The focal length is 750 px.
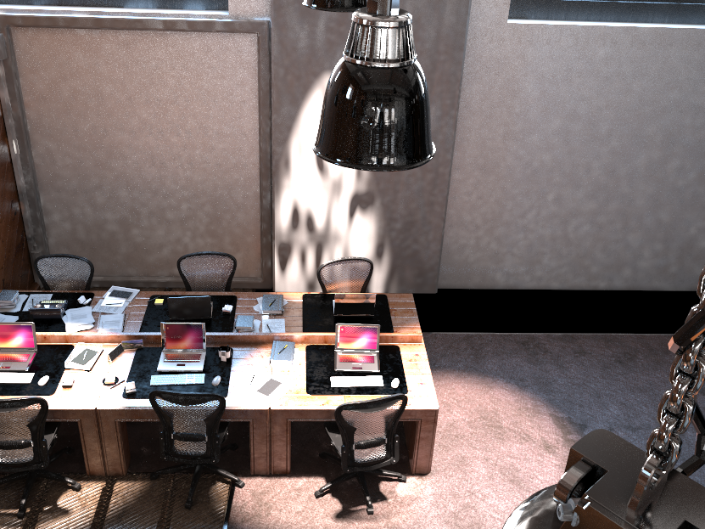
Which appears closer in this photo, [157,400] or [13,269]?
[157,400]

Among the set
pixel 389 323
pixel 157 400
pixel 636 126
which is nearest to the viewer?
pixel 157 400

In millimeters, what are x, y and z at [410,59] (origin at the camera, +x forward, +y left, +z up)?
(2502, -192, 681)

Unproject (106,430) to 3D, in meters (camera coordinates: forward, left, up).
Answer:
(6.06, 1.99, -1.34)

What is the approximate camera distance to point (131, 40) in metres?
7.47

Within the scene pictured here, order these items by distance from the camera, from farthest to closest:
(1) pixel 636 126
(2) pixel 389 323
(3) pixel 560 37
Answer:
1. (1) pixel 636 126
2. (3) pixel 560 37
3. (2) pixel 389 323

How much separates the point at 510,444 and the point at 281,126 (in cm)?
381

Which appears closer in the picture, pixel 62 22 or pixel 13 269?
pixel 62 22

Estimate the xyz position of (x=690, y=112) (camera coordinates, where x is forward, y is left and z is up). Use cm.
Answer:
(820, -366, 165)

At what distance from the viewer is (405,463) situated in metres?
6.59

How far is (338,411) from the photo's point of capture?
5678 mm

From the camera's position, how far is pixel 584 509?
0.58m

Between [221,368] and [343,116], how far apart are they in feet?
14.0

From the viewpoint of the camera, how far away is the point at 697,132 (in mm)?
8327

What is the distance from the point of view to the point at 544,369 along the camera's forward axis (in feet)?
25.7

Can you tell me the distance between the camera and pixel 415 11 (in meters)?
7.17

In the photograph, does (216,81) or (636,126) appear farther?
(636,126)

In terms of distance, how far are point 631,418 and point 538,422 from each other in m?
0.92

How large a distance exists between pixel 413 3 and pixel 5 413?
5.03 metres

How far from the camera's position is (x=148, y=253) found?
870cm

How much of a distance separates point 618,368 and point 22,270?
6540 millimetres

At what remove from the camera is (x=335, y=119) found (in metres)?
2.54

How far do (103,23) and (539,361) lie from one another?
5.59m
